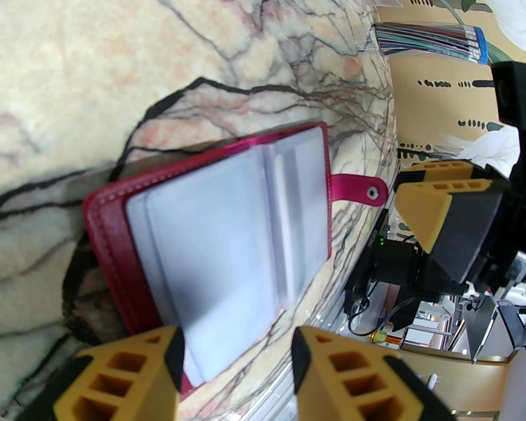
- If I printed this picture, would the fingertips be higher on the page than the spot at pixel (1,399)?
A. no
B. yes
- B
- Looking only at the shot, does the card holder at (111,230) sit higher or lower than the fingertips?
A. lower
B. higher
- B
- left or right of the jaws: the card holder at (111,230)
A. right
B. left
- B
